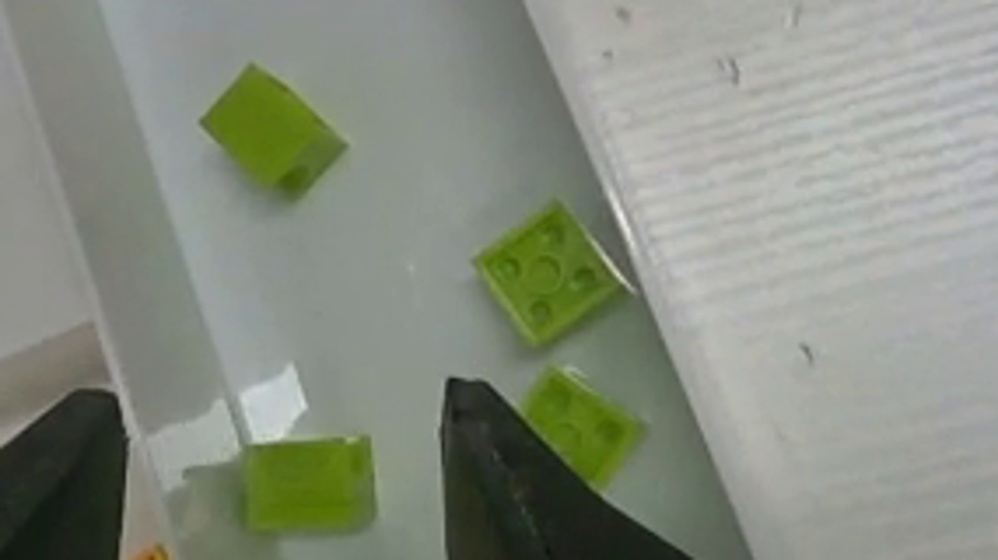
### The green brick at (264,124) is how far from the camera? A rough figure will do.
Roughly 21 centimeters

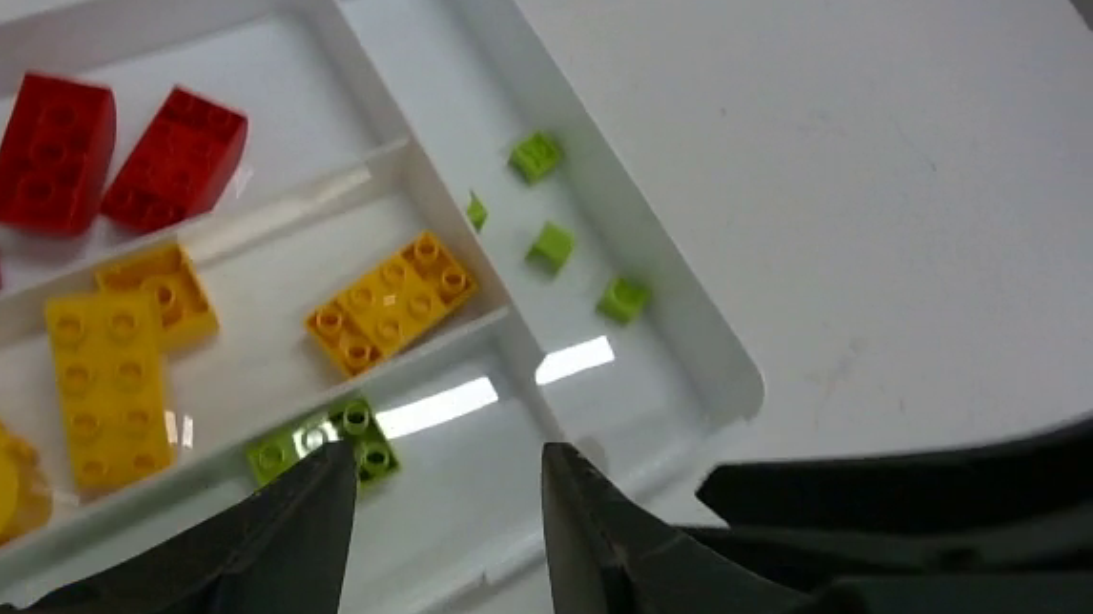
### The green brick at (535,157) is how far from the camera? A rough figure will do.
Roughly 33 centimeters

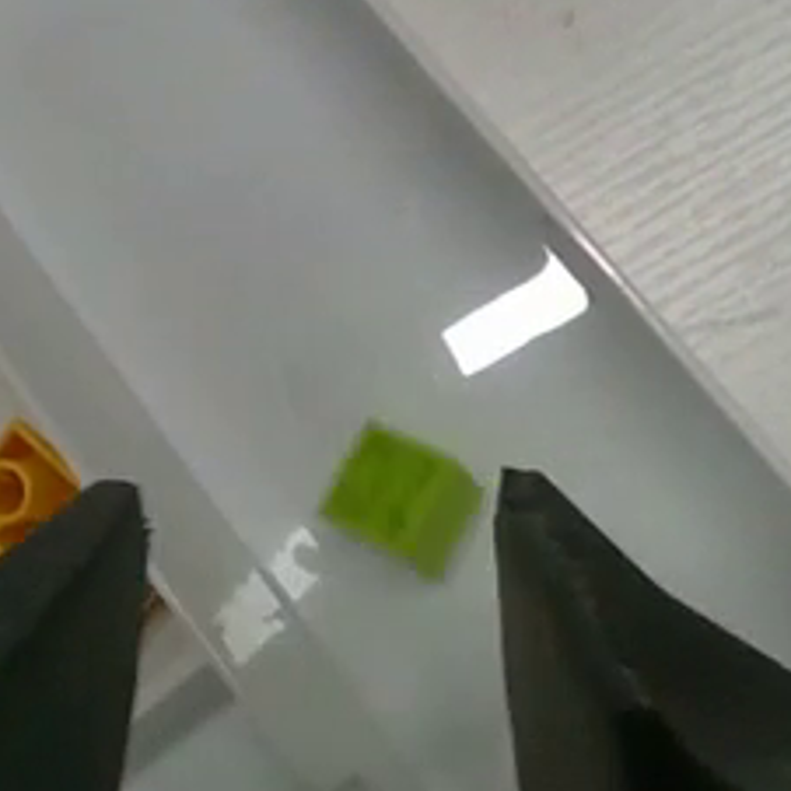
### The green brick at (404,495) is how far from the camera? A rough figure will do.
Roughly 21 centimeters

